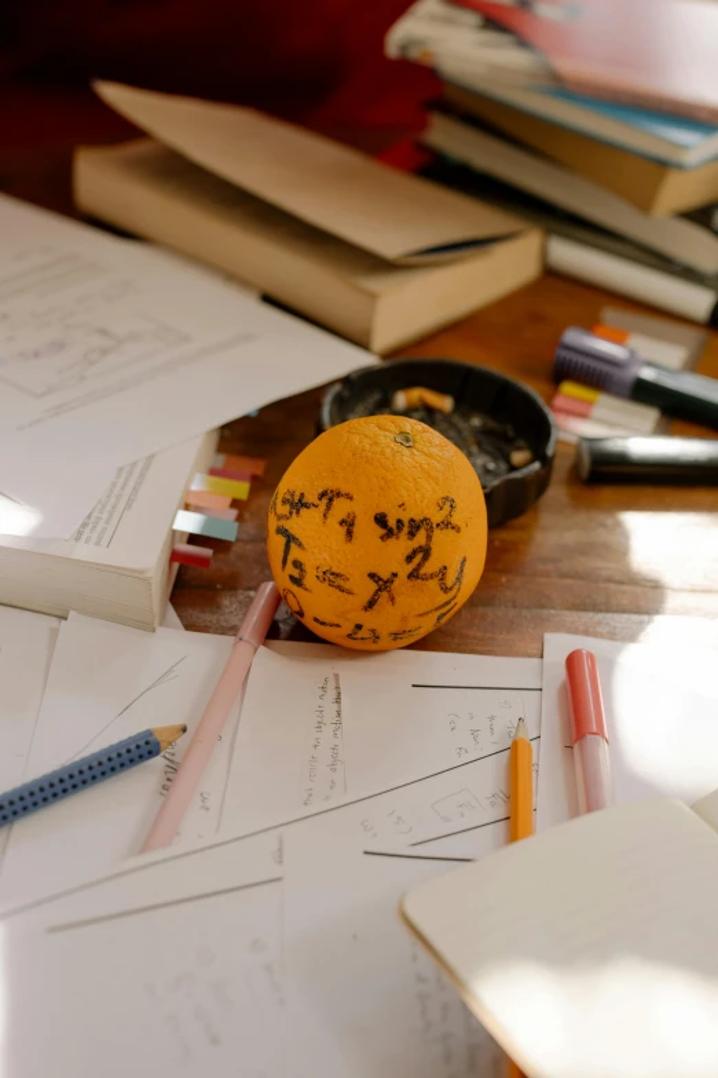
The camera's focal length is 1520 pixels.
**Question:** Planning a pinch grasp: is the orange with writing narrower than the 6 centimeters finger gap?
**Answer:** no

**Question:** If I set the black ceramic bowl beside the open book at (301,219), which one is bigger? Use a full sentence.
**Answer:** The larger object between the black ceramic bowl and the open book at (301,219) turns out to be the open book.

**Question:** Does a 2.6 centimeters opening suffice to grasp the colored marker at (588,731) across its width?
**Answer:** yes

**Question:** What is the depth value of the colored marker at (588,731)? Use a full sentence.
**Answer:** Looking through the camera, the colored marker at (588,731) is about 48.1 centimeters away.

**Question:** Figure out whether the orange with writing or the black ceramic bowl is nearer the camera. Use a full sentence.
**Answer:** Of the black ceramic bowl and the orange with writing, the one in front from the camera's view is the orange with writing.

